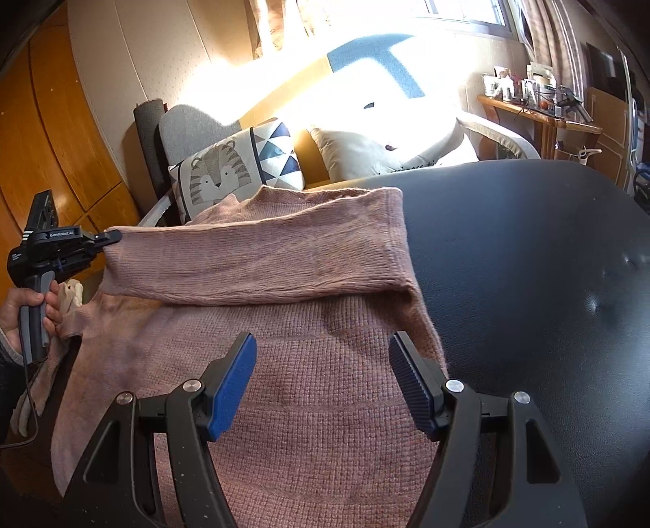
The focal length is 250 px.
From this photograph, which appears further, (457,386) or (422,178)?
(422,178)

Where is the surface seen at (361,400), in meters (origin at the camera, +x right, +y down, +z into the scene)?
(0.023, 0.077, 0.133)

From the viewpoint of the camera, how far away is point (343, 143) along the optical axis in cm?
68.5

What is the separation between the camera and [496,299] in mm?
150

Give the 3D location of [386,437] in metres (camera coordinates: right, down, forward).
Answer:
(0.035, 0.092, 0.112)

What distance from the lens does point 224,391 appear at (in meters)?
0.07

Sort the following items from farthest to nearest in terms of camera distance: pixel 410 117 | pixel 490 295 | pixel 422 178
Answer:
pixel 410 117
pixel 422 178
pixel 490 295

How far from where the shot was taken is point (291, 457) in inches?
4.47

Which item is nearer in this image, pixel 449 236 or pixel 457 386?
pixel 457 386

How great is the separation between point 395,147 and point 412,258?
1.929 ft

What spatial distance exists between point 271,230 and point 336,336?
13.8 cm

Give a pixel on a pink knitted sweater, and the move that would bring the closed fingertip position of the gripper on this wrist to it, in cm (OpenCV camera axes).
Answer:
(308, 390), offset (-1.0, 3.9, 1.6)

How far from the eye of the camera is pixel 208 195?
2.409ft

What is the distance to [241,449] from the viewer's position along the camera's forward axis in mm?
120

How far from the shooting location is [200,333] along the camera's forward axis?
0.660 feet

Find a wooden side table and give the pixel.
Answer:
(536, 109)

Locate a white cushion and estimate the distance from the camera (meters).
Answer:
[365, 150], 0.668 meters

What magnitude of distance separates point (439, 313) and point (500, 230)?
4.69 inches

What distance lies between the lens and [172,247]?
0.808 feet

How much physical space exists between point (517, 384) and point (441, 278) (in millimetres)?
101

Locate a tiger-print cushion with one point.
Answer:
(240, 166)
